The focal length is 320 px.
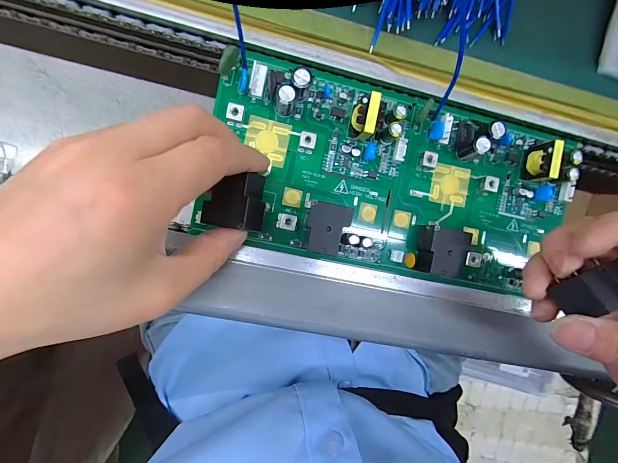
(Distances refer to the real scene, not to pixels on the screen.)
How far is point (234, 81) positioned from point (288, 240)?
108 mm

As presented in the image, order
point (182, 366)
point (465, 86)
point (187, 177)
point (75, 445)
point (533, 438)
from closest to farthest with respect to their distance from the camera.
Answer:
point (187, 177), point (465, 86), point (182, 366), point (75, 445), point (533, 438)

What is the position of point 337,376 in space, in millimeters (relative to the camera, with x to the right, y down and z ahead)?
(26, 134, 296)

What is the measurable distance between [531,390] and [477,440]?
17.2cm

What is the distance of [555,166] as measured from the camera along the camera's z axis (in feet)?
0.705

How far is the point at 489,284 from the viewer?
0.229m

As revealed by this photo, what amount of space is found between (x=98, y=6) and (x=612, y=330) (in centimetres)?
32.7

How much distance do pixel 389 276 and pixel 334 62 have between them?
5.74 inches

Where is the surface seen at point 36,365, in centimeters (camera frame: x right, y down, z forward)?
(-30.1, 14.8, 35.4)

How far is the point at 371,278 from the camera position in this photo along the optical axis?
21.4cm

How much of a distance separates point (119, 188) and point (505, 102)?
0.243 meters

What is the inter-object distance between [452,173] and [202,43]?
19.0cm

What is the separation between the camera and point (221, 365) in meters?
0.325

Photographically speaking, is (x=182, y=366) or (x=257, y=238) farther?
(x=182, y=366)

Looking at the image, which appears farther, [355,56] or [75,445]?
[75,445]

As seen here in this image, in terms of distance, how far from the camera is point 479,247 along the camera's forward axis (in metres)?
0.230

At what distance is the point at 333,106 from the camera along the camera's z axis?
21.4 centimetres

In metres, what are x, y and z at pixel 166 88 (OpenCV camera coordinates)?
(-0.133, -0.133, 0.299)

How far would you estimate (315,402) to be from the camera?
0.677 feet

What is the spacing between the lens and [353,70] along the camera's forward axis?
0.211m

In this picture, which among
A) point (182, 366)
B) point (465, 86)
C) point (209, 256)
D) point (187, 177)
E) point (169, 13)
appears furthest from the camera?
point (182, 366)

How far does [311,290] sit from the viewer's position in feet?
0.677

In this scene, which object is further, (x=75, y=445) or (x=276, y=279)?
(x=75, y=445)
